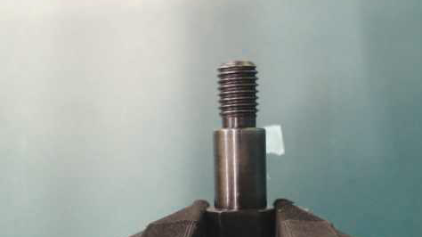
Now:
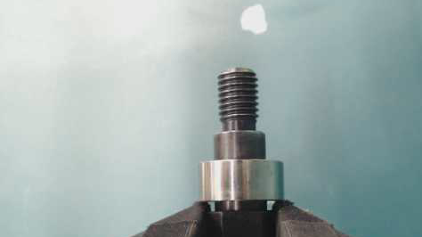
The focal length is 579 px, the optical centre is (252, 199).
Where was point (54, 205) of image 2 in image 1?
[49, 156]
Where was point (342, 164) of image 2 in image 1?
[342, 115]
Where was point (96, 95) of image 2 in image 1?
[90, 44]
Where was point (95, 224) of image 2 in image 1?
[91, 176]
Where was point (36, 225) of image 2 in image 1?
[31, 177]
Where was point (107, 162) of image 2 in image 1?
[102, 113]
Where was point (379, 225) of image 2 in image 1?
[379, 177]
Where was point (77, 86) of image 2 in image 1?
[70, 35]
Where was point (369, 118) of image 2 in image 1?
[371, 69]
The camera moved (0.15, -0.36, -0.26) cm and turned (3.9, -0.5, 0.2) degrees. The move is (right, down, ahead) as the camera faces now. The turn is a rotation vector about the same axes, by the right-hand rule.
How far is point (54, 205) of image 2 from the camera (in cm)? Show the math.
Same point in image 1: (49, 156)
Lens distortion: small
Corrected for the turn = (49, 156) rotated by (-3.9, 0.5, -0.2) degrees = (55, 196)
Shift in y = 196 - 205 = -9 px, too small to triangulate
Estimated depth ≈ 24.4 cm
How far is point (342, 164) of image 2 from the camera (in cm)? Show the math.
Same point in image 1: (342, 115)
Lens distortion: small
Corrected for the turn = (342, 115) rotated by (-3.9, 0.5, -0.2) degrees = (346, 155)
Shift in y = 155 - 164 = -9 px, too small to triangulate
Estimated depth ≈ 23.8 cm
